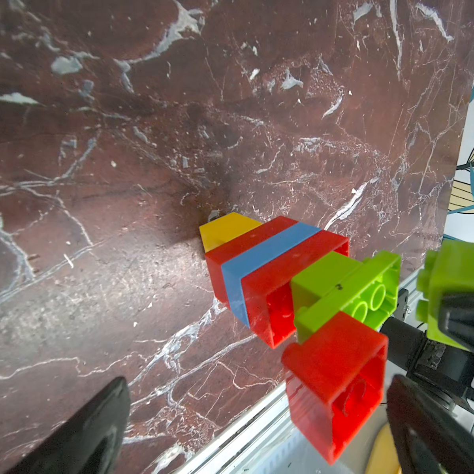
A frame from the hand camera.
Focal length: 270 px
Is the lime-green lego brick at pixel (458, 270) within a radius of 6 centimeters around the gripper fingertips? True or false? false
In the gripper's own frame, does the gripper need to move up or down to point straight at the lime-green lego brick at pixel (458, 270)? up
